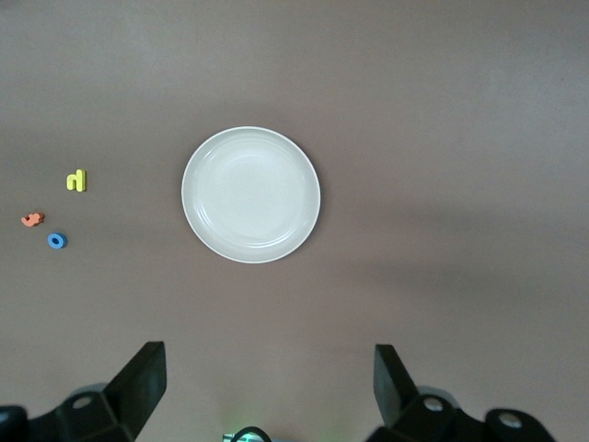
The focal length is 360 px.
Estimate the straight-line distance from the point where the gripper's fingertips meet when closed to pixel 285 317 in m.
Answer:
0.434

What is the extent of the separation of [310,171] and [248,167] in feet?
0.299

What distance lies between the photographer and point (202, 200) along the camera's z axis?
530 millimetres

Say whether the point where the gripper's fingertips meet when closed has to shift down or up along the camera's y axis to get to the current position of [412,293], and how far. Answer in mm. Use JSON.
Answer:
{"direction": "down", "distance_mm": 53}

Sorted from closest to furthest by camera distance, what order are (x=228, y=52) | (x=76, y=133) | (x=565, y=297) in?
(x=228, y=52) → (x=76, y=133) → (x=565, y=297)

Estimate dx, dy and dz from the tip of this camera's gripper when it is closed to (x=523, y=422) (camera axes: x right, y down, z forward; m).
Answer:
(0.071, -0.007, -0.070)

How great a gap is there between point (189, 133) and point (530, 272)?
0.556 meters

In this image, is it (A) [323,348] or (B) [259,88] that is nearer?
(B) [259,88]

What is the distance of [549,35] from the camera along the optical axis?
0.455 metres

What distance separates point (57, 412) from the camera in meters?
0.102

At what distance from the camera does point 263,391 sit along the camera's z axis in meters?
0.633

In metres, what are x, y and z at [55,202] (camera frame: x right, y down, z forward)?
(-0.375, -0.032, 0.548)

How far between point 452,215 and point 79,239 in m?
0.580

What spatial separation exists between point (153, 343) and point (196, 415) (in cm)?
61.1

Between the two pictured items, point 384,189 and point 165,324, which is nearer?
point 384,189

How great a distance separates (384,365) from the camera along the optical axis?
0.130 metres

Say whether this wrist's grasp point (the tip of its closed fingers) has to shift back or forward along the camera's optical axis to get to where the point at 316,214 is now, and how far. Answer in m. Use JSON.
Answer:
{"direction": "forward", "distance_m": 0.346}

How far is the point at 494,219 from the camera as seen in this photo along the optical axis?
0.525 meters

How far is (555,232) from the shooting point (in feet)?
1.727

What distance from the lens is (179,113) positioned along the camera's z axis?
0.503 meters

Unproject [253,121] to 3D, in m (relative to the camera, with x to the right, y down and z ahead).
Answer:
(-0.061, -0.143, 0.501)

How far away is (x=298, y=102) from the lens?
0.491 metres

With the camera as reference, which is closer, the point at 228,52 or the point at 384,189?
the point at 228,52

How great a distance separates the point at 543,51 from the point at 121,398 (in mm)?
584

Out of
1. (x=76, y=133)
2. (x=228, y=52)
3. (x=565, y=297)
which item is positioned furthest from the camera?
(x=565, y=297)

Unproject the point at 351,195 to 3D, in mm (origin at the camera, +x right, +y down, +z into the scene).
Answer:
(80, -39, 525)

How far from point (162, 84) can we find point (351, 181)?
29.9 cm
